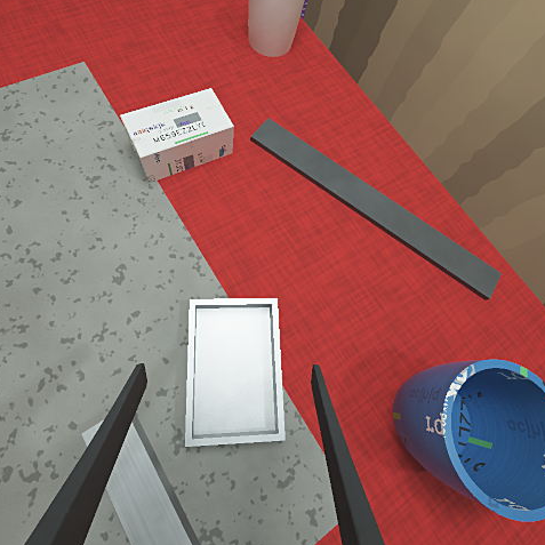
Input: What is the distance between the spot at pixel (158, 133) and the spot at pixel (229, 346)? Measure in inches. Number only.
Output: 6.6
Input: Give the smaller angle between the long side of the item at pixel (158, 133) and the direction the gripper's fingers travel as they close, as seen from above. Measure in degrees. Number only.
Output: 28
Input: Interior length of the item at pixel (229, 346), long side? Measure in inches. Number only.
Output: 3.3
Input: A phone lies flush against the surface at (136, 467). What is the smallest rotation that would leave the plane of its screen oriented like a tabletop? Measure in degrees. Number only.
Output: 0
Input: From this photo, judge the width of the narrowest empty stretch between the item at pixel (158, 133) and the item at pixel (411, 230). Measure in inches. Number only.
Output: 0.8
